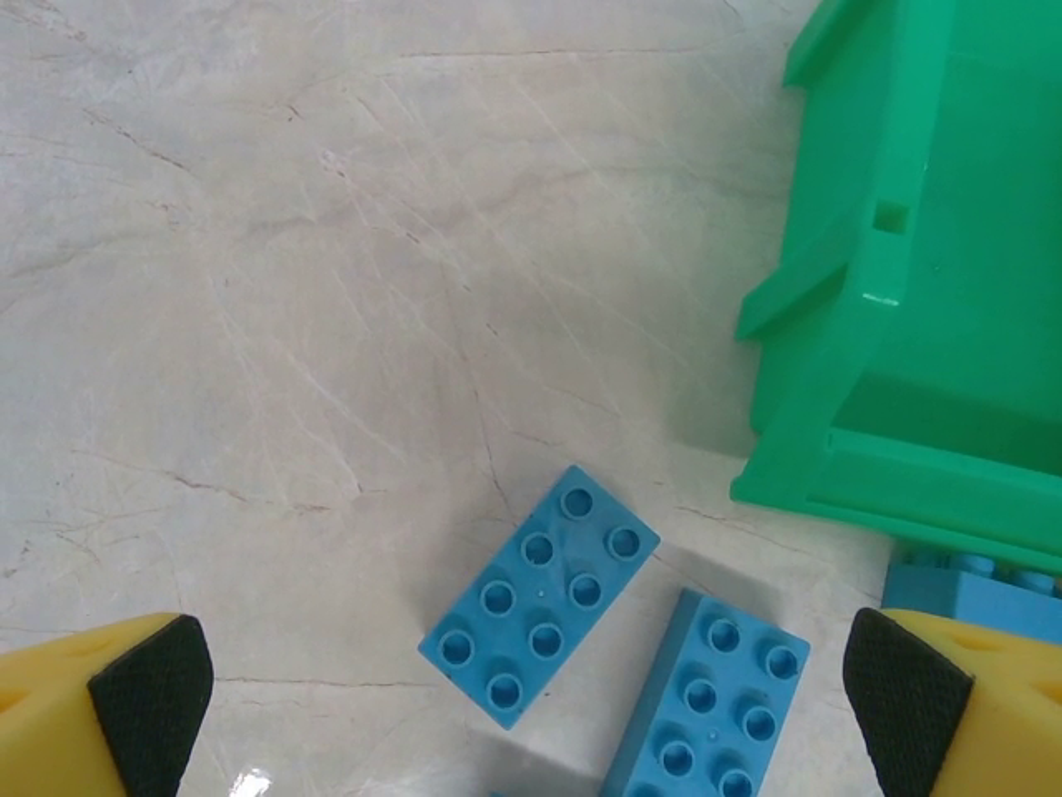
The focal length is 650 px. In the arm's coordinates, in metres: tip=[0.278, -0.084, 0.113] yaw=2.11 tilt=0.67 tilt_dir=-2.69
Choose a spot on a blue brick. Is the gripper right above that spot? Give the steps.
Blue brick: at (551, 581)
Spot straight below the gripper: (505, 601)
Gap right in the picture ≈ 0.013 m
Gap up in the picture ≈ 0.005 m
Picture right, in the arm's axes = (cos(yaw), sin(yaw)) = (cos(2.11), sin(2.11)) = (-0.513, 0.858)
Picture up, in the arm's axes = (-sin(yaw), cos(yaw)) = (-0.858, -0.513)
Move = gap right · picture right + gap up · picture up = 0.013 · (-0.513, 0.858) + 0.005 · (-0.858, -0.513) = (-0.011, 0.009) m
Goal = tip + move = (0.278, -0.084) + (-0.011, 0.009) = (0.267, -0.075) m
Length of the move = √((-0.011)² + 0.009²) = 0.014 m
Lined up (within 0.02 m)? 0.014 < 0.02, so yes
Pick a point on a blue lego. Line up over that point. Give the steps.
Blue lego: at (702, 731)
Spot straight below the gripper: (505, 601)
Gap right in the picture ≈ 0.050 m
Gap up in the picture ≈ -0.033 m
Picture right, in the arm's axes = (cos(yaw), sin(yaw)) = (cos(2.11), sin(2.11)) = (-0.513, 0.858)
Picture up, in the arm's axes = (-sin(yaw), cos(yaw)) = (-0.858, -0.513)
Move = gap right · picture right + gap up · picture up = 0.050 · (-0.513, 0.858) + (-0.033) · (-0.858, -0.513) = (0.003, 0.060) m
Goal = tip + move = (0.278, -0.084) + (0.003, 0.060) = (0.281, -0.024) m
Length of the move = √(0.003² + 0.060²) = 0.060 m
Lined up to begin with (within 0.02 m)? 0.060 ≥ 0.02, so no
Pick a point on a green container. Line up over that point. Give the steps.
Green container: at (926, 331)
Spot straight below the gripper: (505, 601)
Gap right in the picture ≈ 0.133 m
Gap up in the picture ≈ 0.079 m
Picture right, in the arm's axes = (cos(yaw), sin(yaw)) = (cos(2.11), sin(2.11)) = (-0.513, 0.858)
Picture up, in the arm's axes = (-sin(yaw), cos(yaw)) = (-0.858, -0.513)
Move = gap right · picture right + gap up · picture up = 0.133 · (-0.513, 0.858) + 0.079 · (-0.858, -0.513) = (-0.136, 0.074) m
Goal = tip + move = (0.278, -0.084) + (-0.136, 0.074) = (0.142, -0.010) m
Length of the move = √((-0.136)² + 0.074²) = 0.155 m
Lined up to begin with (within 0.02 m)? 0.155 ≥ 0.02, so no
